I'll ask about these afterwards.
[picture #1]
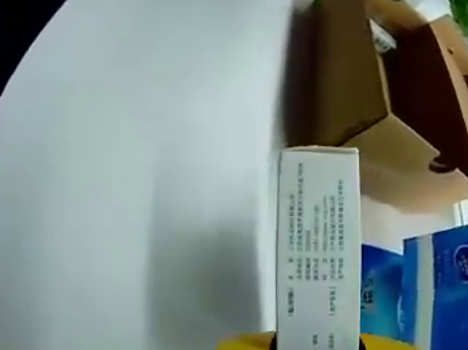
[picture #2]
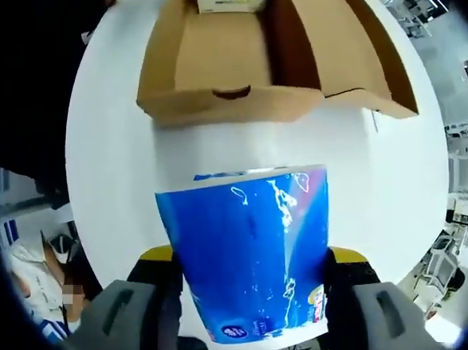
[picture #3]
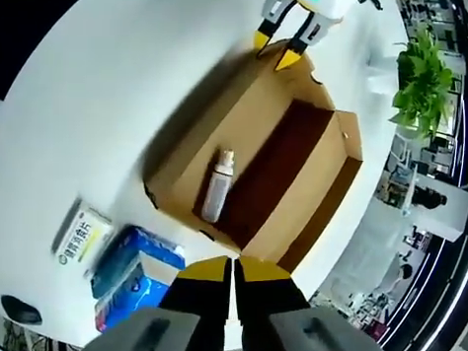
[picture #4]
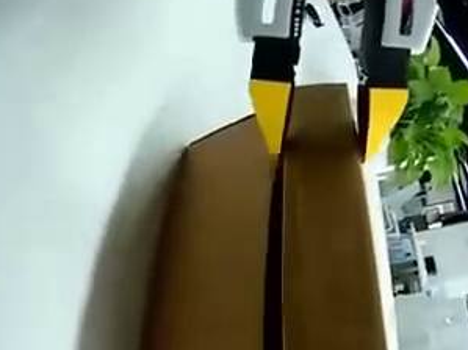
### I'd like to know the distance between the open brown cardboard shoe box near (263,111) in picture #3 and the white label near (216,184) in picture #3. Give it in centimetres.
My estimate is 15.6 cm.

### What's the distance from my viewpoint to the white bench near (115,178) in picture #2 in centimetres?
The depth is 20.1 cm.

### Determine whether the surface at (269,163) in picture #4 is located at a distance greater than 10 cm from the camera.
yes

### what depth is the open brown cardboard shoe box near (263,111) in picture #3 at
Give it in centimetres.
The depth is 36.0 cm.

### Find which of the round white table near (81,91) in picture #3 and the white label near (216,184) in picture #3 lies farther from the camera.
I'd go with the white label.

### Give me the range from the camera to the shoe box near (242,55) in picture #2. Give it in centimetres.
Somewhere near 20.0 cm.

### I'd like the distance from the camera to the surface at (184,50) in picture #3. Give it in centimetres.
Roughly 25.5 cm.

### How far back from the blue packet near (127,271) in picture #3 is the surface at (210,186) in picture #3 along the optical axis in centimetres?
Looks like 11.7 cm.

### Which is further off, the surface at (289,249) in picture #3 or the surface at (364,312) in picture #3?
That would be the surface at (364,312) in picture #3.

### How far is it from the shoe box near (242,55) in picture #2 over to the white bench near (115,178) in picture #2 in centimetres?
It comes to 25.8 cm.

